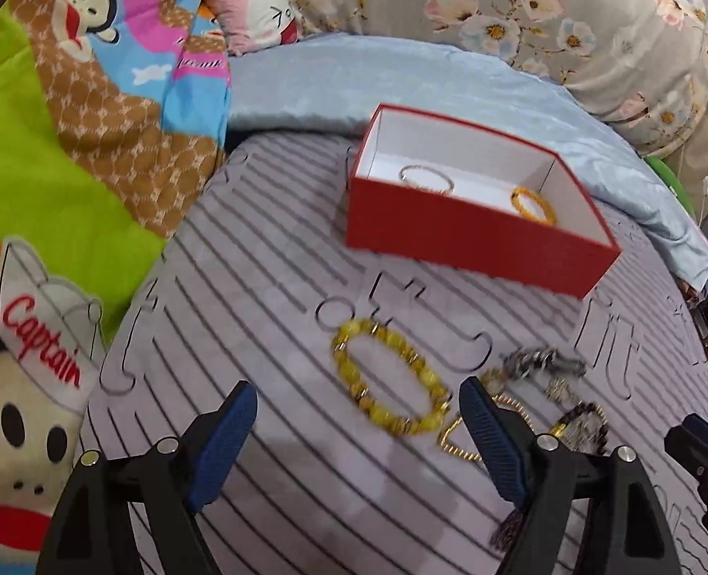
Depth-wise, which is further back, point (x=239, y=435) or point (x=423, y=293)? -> point (x=423, y=293)
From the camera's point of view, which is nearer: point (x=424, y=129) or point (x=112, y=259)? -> point (x=112, y=259)
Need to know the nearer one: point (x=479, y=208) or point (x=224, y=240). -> point (x=479, y=208)
